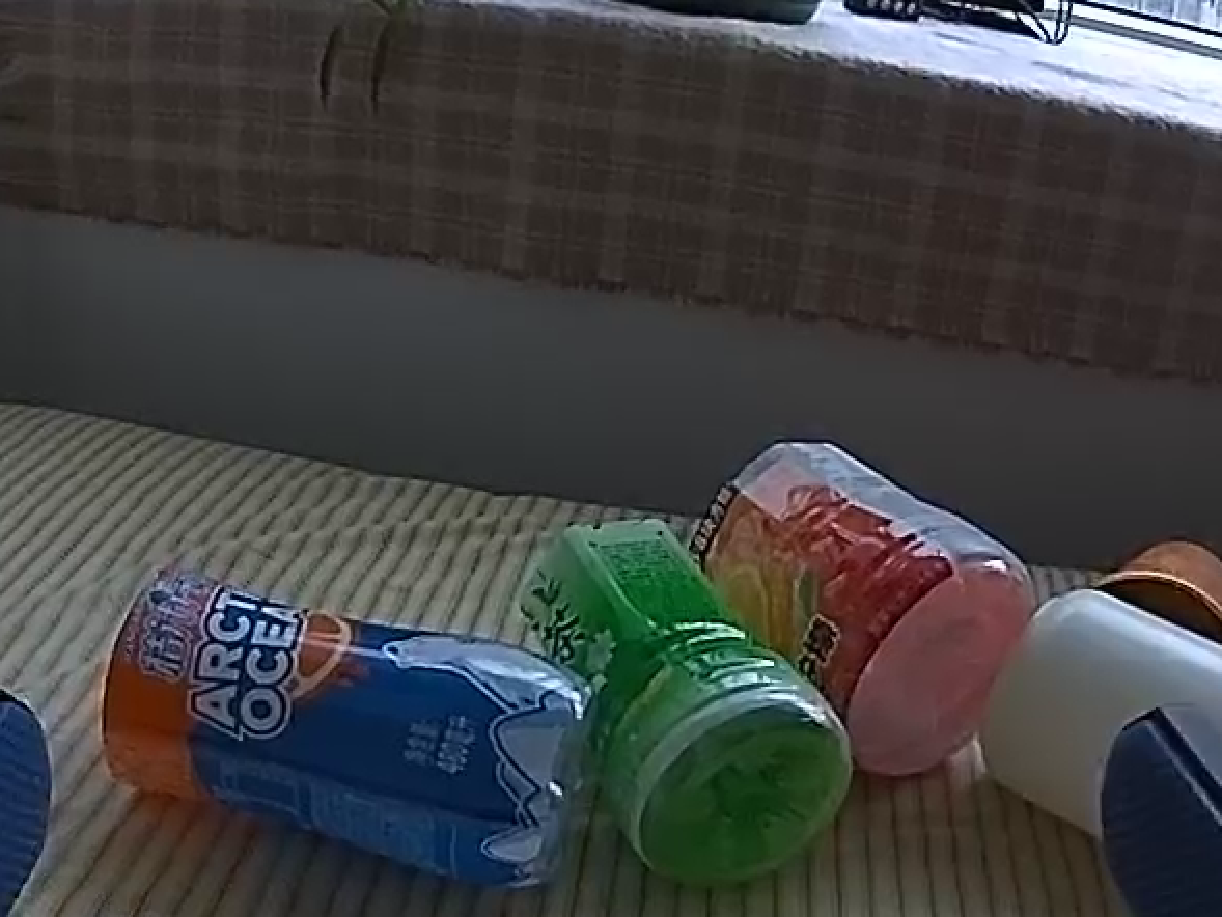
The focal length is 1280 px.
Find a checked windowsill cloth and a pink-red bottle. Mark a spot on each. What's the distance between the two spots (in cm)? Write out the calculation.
Checked windowsill cloth: pixel (974, 193), depth ≈ 59.1 cm
Pink-red bottle: pixel (862, 602), depth ≈ 36.4 cm
Difference in the image plane ≈ 18.5 cm
Depth difference = 59.1 - 36.4 = 22.7 cm
Distance = √(difference in the image plane² + depth difference²) = √(18.5² + 22.7²) = 29.3 cm
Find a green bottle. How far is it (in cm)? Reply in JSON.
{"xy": [691, 733], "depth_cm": 31.5}
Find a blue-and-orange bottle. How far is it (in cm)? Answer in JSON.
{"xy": [339, 743], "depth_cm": 30.5}
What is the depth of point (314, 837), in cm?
33.3
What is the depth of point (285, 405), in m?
0.654
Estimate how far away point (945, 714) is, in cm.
37.6
